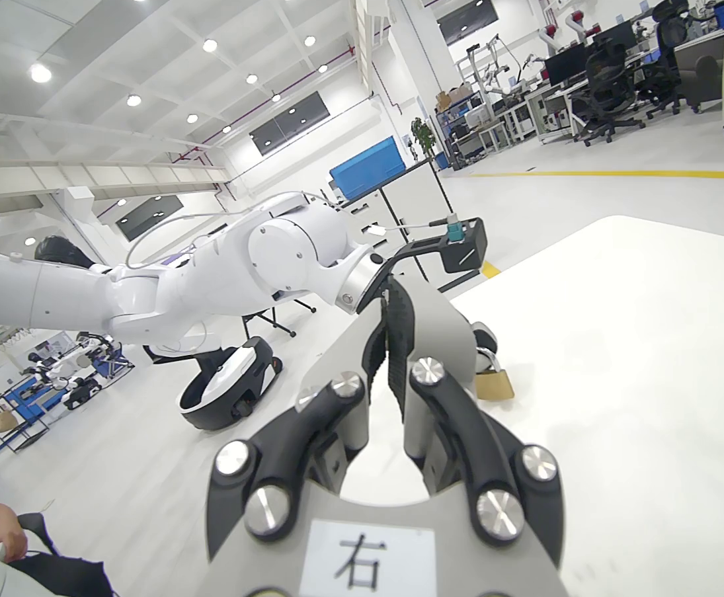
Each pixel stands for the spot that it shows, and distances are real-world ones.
Work out how far pixel <358, 49> is from pixel <267, 259>. No need to be exact.
Answer: 7.5 m
As seen in the photo, which lies farther from the camera: pixel <627, 158> or pixel <358, 49>?
Answer: pixel <358, 49>
What distance is pixel <459, 200> from the camera at? No need to be exact.
Answer: 4.6 m
Depth ordering question: pixel <389, 125> in front of pixel <267, 259> relative to the camera? Reply YES or NO.
Answer: NO
Estimate how far from the lens pixel <278, 100> is. No need to be exact.
Answer: 6.3 m
Based on this photo, what's the distance between pixel <389, 125> and pixel <278, 100>? No need to be exact.
Answer: 2.3 m
Please report the distance between the lens and pixel <297, 39>. No need to be exact.
Answer: 5.3 m
